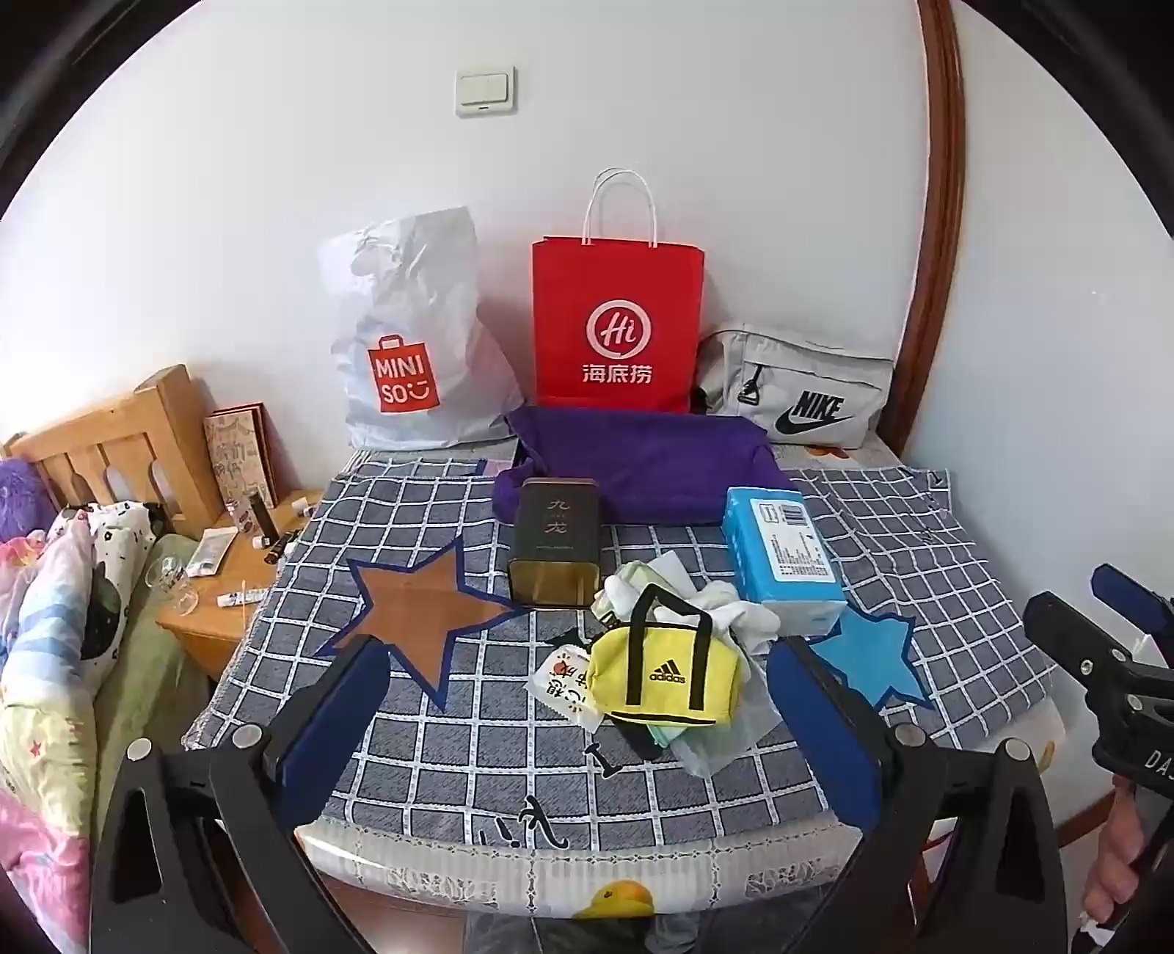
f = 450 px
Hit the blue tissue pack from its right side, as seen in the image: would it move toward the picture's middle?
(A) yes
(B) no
A
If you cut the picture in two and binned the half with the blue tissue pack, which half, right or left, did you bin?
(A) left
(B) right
B
